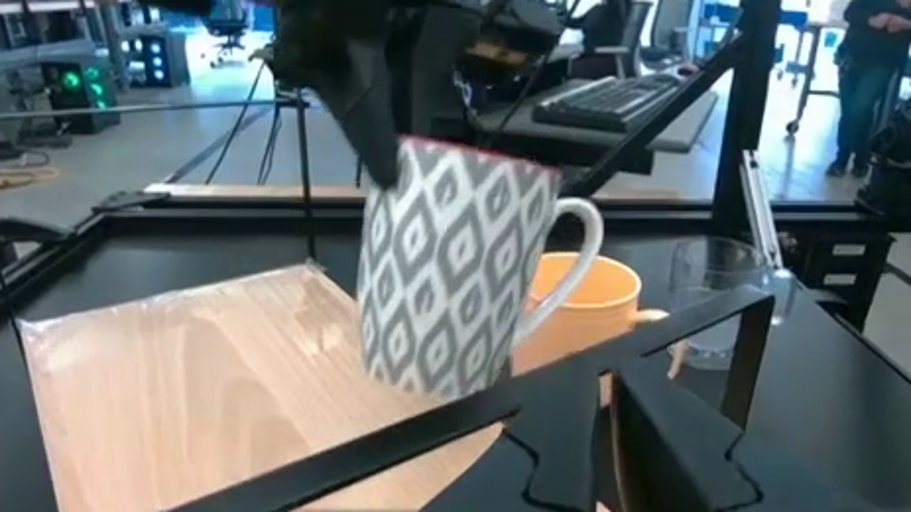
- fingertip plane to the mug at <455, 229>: 14.9 cm
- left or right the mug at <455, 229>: Left
